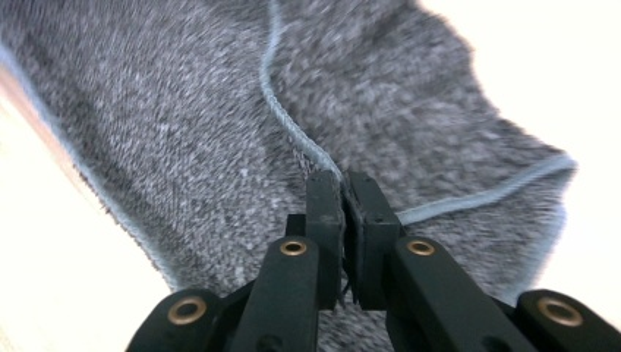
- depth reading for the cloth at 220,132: 0.127 metres
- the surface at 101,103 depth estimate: 0.136 metres
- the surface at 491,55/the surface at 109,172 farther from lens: the surface at 491,55
